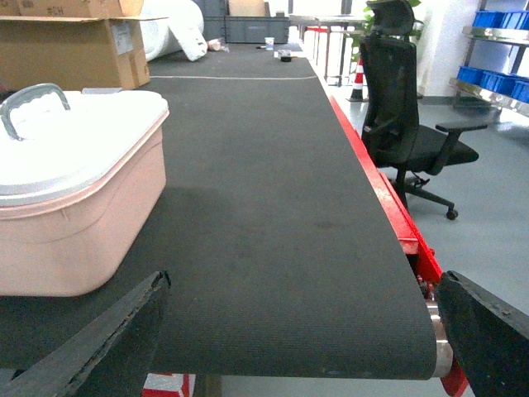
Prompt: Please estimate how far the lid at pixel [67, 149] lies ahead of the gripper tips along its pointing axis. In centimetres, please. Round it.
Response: 24 cm

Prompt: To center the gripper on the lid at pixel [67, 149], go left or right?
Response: left

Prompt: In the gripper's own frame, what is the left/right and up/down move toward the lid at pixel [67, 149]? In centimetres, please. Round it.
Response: left 22 cm, down 5 cm

